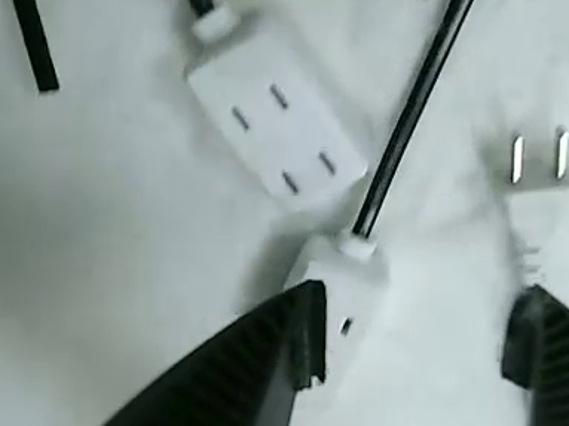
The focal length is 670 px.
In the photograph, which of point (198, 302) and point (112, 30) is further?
point (198, 302)

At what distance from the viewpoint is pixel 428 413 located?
0.243 metres

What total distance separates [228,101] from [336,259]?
0.063 meters

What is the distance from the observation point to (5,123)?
0.691 feet

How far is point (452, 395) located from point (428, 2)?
5.40 inches

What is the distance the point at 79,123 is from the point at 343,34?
0.083 m

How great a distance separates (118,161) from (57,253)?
4.1 cm

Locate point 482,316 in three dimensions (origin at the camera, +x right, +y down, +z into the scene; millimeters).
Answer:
(66, 35, 221)

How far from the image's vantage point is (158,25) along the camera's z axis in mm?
192

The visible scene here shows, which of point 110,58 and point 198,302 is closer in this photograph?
point 110,58

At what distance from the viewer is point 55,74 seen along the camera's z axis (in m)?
0.198

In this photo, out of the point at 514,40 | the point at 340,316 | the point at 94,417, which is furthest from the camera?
the point at 94,417

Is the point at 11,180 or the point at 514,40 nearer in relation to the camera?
the point at 514,40

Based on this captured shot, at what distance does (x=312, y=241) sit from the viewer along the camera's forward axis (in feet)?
0.701

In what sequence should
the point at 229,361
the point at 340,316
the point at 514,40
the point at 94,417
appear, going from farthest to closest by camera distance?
the point at 94,417 > the point at 340,316 > the point at 514,40 > the point at 229,361

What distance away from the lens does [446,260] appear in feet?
0.701

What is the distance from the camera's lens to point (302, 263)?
213mm

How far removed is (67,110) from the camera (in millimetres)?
206

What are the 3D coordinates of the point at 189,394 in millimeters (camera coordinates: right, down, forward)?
(-14, 27, 102)

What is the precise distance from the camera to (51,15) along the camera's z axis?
0.195 metres

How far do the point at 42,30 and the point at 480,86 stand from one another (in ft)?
0.401

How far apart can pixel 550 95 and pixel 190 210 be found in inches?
4.48

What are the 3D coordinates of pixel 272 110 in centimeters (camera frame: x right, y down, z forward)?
(-0.3, -2.7, 17.9)
